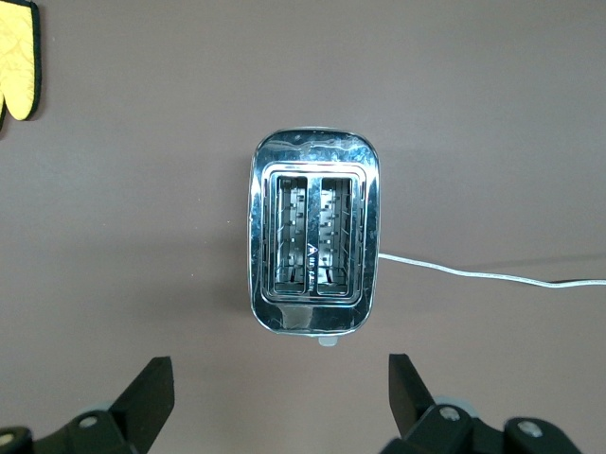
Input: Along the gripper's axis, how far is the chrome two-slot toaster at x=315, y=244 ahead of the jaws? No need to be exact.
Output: approx. 27 centimetres
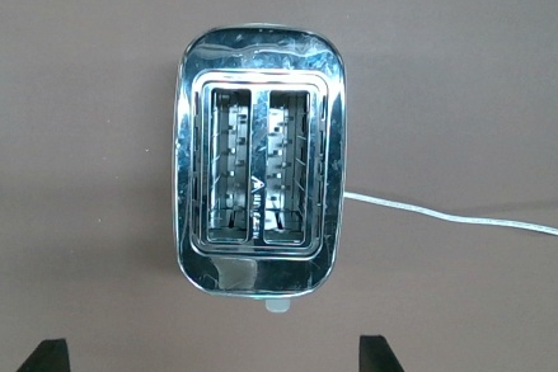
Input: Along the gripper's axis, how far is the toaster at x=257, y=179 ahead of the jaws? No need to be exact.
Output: approx. 28 centimetres
